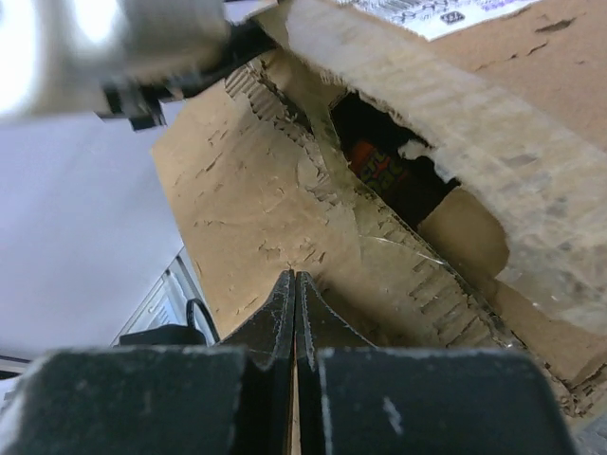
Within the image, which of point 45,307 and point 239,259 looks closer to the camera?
point 239,259

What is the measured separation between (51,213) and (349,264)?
488 mm

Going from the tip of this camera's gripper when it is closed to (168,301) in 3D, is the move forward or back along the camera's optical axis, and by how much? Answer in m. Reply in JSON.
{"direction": "forward", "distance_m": 0.382}

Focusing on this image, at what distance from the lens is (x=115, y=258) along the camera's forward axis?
1.862ft

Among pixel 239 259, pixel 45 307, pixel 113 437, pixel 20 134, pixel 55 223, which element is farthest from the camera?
pixel 45 307

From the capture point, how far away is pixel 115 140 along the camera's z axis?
0.492 metres

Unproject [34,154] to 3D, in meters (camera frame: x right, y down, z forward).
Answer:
(-0.328, -0.092, 0.451)

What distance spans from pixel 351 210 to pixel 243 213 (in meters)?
0.062

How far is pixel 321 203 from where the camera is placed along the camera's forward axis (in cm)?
17.7

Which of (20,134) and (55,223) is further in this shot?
(55,223)

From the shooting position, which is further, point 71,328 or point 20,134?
point 71,328

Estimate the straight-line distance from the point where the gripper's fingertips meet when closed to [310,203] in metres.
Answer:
0.046

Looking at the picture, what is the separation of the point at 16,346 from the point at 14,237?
186mm

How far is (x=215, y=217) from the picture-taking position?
8.11 inches

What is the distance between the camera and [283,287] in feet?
0.408

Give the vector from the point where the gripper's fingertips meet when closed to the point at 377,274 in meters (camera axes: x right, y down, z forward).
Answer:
(0.032, -0.002, 0.002)

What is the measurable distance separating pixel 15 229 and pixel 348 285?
508mm

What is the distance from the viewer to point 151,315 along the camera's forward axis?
0.547 meters

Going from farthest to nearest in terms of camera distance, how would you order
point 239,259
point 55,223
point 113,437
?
point 55,223, point 239,259, point 113,437

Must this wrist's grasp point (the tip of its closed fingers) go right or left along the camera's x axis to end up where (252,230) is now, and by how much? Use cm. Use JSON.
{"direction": "left", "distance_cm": 2.4}

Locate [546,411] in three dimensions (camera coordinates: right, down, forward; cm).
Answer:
(2.1, 1.6, 3.1)

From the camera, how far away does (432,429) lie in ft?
0.099

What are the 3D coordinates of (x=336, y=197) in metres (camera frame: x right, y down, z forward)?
(0.016, -0.014, 0.173)

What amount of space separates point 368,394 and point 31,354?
705 mm

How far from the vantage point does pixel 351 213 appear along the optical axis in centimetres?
16.7

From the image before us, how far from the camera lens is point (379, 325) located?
0.145m
